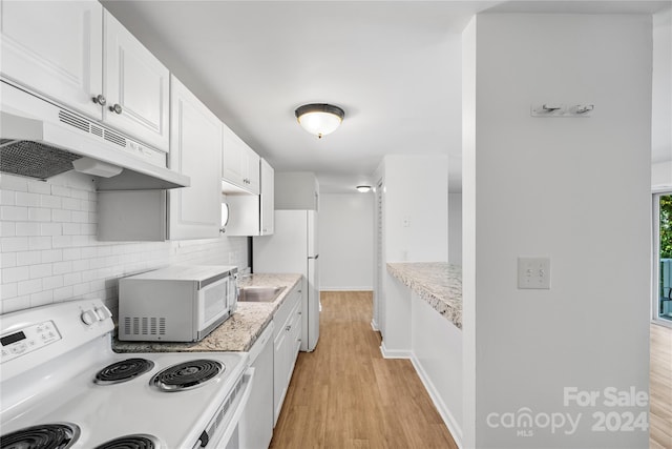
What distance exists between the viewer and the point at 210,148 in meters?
1.93

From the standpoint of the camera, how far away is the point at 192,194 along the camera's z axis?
1694 millimetres

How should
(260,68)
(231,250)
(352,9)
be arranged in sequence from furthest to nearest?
(231,250), (260,68), (352,9)

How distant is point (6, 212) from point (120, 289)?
0.57 m

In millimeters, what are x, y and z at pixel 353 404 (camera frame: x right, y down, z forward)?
(143, 1478, 2754)

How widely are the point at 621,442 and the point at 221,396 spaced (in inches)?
59.4

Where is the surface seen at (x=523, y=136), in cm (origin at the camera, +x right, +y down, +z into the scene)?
(73, -34, 130)

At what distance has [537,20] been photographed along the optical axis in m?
1.29

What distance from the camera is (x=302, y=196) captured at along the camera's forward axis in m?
4.62

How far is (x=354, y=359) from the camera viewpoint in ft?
12.2

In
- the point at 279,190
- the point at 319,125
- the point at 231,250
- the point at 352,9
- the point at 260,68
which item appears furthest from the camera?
the point at 279,190

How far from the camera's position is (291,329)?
9.96 ft

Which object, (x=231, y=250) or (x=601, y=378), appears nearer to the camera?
(x=601, y=378)

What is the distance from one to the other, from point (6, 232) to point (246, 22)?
112 cm

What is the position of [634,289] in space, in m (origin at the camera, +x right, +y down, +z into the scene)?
(1.15, 0.25, 1.28)

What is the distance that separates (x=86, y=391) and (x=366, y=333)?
377 centimetres

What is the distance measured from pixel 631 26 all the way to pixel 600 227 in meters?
0.79

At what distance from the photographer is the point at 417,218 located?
3.82 m

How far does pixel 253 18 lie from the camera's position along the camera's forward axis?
129cm

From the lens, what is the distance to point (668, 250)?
4875 mm

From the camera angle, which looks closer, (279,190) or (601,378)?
(601,378)

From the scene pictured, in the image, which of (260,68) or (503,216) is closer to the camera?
(503,216)

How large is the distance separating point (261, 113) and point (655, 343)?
17.6 ft
